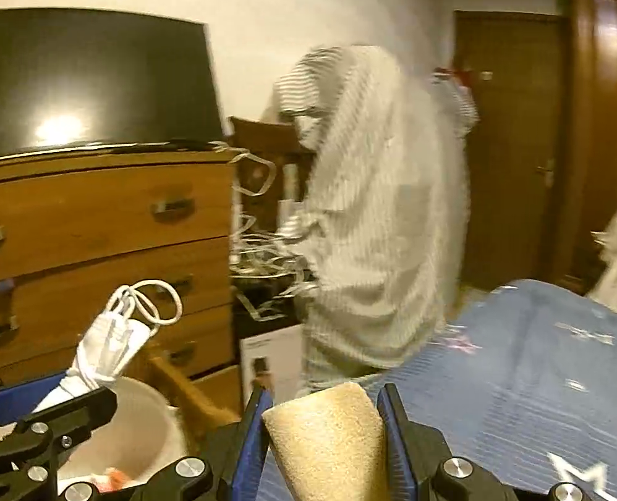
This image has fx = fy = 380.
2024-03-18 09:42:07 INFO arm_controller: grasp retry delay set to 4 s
<question>Estimate the real-world distance between the tan sponge block at (331,471) and the spot at pixel (480,167). (in m)</question>
<answer>2.59 metres</answer>
<question>How far is the spot at pixel (387,281) from me, looking through this camera? (in m)</question>
<answer>1.31 metres</answer>
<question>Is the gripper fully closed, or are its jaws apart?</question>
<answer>Partly open, jaws apart</answer>
<question>Less than 1.9 metres between the lens and the spot at pixel (172,270)?</question>
<answer>Yes</answer>
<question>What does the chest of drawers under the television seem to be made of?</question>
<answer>It seems to be made of wood.</answer>
<question>Distance of the tan sponge block at (331,471) from the lens? (in m)</question>
<answer>0.09 metres</answer>
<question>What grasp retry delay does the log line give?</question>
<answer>4 s</answer>
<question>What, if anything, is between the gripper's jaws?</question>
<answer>The gripper is holding a tan, sponge-like block.</answer>
